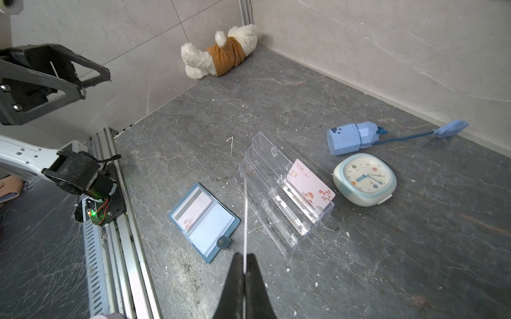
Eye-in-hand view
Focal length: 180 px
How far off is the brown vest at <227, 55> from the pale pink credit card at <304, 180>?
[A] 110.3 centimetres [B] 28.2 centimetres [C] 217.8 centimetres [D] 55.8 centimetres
D
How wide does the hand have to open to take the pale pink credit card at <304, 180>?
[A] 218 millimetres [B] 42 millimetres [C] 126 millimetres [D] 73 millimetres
B
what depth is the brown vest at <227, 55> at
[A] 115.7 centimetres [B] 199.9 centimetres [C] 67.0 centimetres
C
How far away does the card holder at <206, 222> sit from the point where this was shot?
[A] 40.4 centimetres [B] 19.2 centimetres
A
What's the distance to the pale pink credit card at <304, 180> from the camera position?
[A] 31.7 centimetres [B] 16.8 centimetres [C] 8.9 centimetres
A
